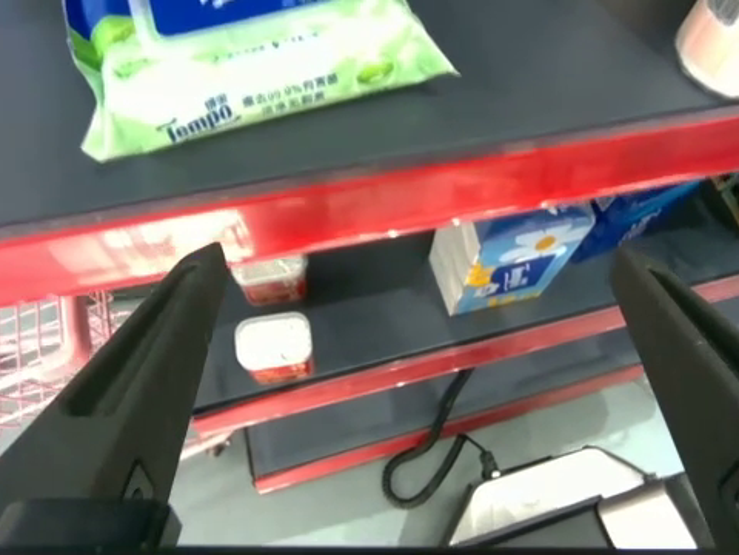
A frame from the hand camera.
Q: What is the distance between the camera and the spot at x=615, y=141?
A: Approximately 305 millimetres.
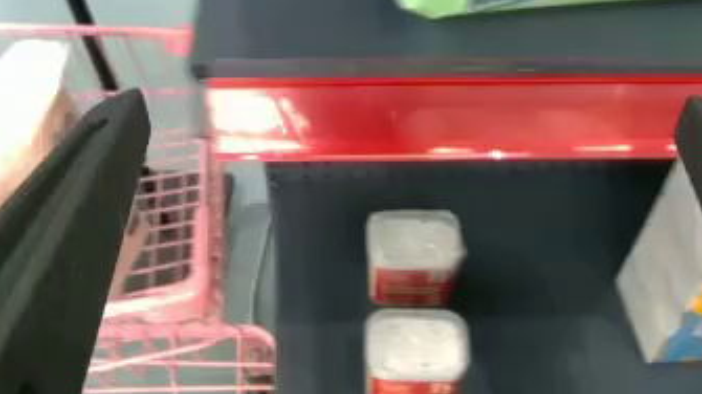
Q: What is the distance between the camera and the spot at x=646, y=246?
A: Approximately 659 millimetres.
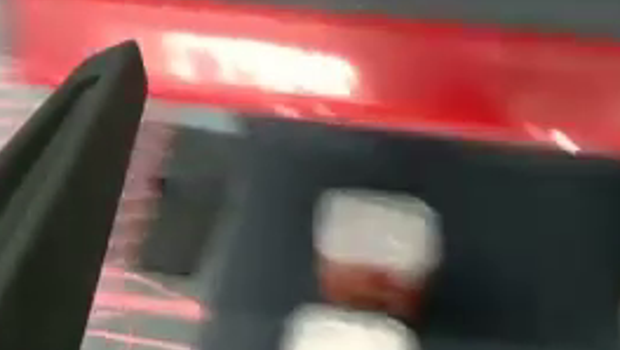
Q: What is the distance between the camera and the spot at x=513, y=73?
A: Approximately 266 millimetres.
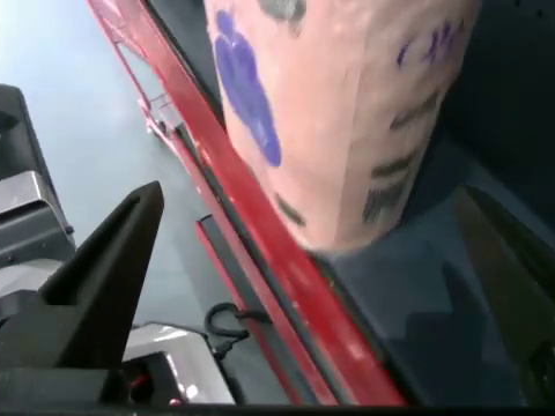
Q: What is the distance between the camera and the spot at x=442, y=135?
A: Approximately 280 millimetres.
